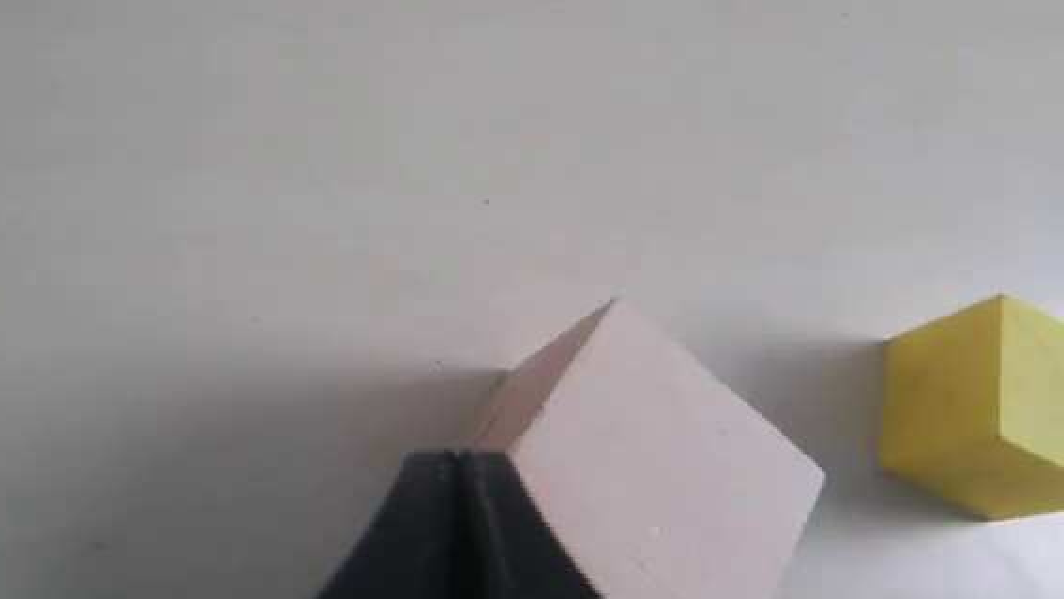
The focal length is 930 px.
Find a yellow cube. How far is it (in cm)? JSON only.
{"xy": [974, 382], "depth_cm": 34.9}
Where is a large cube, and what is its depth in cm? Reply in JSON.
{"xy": [675, 496], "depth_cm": 25.7}
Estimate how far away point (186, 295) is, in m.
0.312
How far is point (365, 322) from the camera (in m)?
0.330
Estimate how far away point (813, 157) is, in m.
0.440
